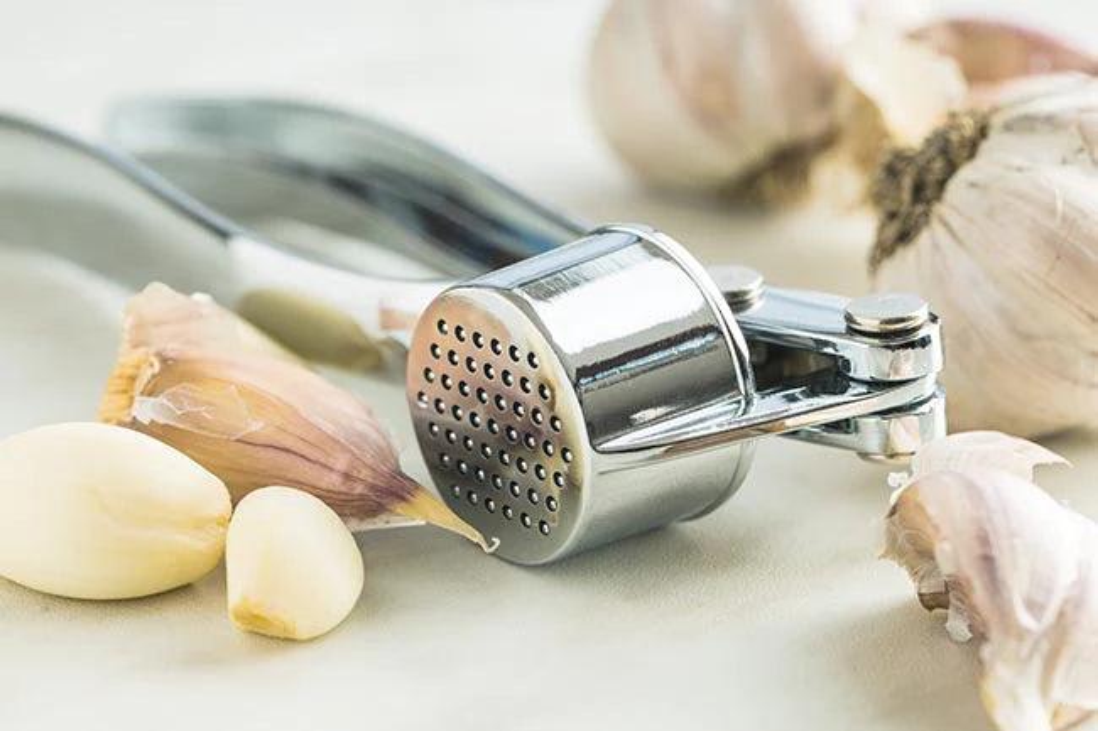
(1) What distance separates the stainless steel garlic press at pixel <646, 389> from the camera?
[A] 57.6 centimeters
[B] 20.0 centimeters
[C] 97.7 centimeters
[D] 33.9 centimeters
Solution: [D]
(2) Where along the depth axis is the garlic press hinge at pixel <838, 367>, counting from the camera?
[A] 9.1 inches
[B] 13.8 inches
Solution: [B]
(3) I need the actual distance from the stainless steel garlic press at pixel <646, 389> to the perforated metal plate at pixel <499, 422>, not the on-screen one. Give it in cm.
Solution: 1.8 centimeters.
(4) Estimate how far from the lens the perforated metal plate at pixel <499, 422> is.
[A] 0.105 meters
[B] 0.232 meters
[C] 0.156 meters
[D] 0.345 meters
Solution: [D]
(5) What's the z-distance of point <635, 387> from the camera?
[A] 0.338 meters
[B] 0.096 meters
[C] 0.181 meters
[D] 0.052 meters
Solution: [A]
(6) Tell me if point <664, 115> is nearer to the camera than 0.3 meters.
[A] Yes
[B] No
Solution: [B]
